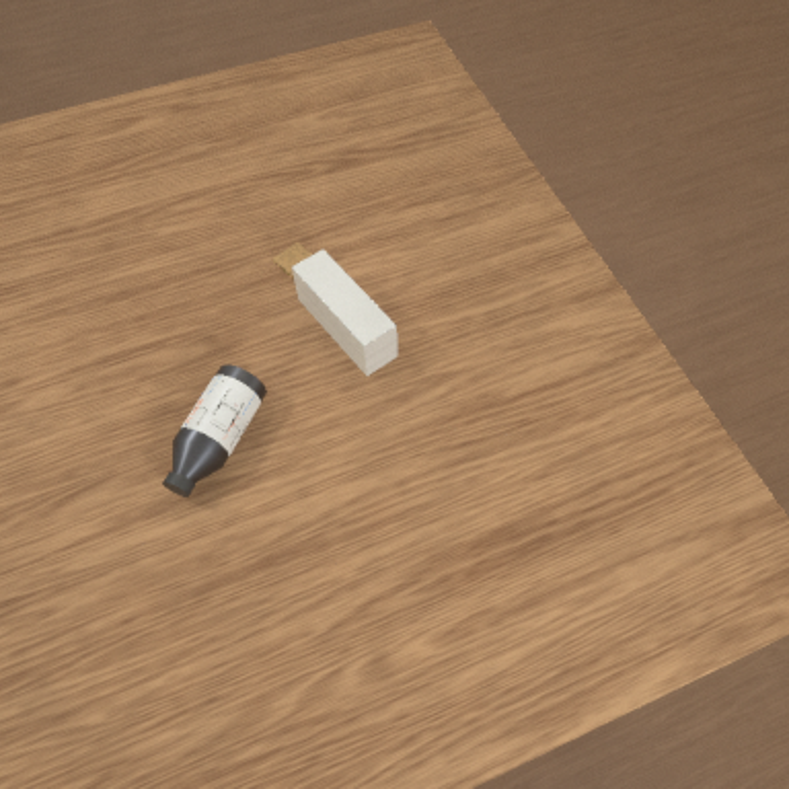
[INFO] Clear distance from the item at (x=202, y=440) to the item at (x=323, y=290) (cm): 10.8
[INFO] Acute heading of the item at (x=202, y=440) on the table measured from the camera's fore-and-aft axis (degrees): 25
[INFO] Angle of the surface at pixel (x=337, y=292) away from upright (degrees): 90
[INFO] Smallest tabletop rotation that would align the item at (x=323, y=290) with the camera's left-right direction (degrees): 53
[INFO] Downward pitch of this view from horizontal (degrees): 59
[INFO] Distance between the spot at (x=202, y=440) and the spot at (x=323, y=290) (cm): 22.3
